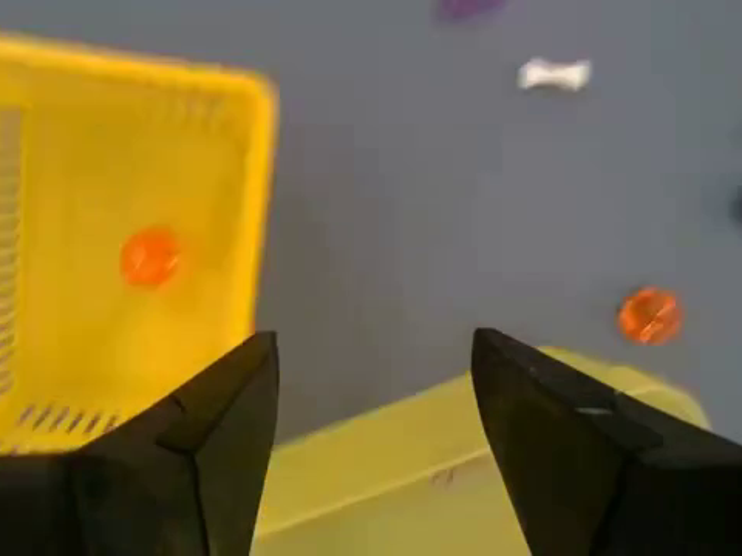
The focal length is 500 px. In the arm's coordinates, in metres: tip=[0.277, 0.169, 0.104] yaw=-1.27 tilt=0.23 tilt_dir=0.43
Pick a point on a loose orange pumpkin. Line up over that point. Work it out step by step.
Loose orange pumpkin: at (651, 315)
Spot straight below the gripper: (359, 290)
Offset right in the picture ~ 0.125 m
Offset up in the picture ~ -0.010 m
Picture right, in the arm's axes = (cos(yaw), sin(yaw)) = (cos(-1.27), sin(-1.27)) = (0.296, -0.955)
Picture up, in the arm's axes = (-sin(yaw), cos(yaw)) = (0.955, 0.296)
Move = offset right * picture right + offset up * picture up = 0.125 * (0.296, -0.955) + (-0.010) * (0.955, 0.296) = (0.027, -0.122) m
Target = tip + move = (0.277, 0.169) + (0.027, -0.122) = (0.304, 0.047) m
Distance to move = sqrt(0.027**2 + (-0.122)**2) = 0.125 m
Lined up before moving (within 0.02 m)? 0.125 >= 0.02, so no
